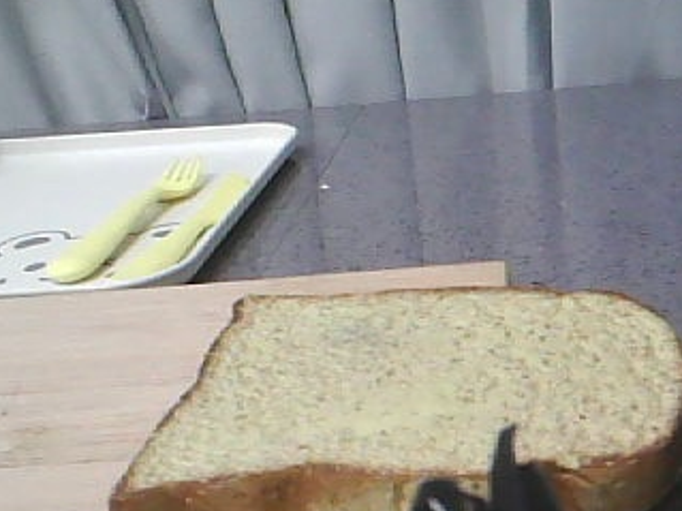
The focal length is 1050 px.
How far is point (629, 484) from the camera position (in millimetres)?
238

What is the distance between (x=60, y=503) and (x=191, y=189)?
1.036 feet

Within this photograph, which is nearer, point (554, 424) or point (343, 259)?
point (554, 424)

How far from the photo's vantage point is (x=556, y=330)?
30.2cm

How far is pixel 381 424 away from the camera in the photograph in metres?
0.267

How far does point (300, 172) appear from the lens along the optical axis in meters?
0.630

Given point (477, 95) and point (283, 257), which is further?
point (477, 95)

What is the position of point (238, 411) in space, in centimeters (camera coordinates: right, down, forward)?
(-2.7, 4.2, 28.7)

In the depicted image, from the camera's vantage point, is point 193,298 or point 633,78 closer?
point 193,298

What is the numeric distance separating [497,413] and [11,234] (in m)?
0.370

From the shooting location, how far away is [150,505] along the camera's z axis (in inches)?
10.16

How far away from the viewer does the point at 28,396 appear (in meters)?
0.354

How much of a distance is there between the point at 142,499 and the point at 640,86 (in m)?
0.572

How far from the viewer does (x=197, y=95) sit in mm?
794

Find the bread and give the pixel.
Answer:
(417,400)

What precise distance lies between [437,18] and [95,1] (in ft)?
0.787

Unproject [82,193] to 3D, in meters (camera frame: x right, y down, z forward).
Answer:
(-0.147, -0.035, 0.627)

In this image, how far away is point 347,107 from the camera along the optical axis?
782 millimetres
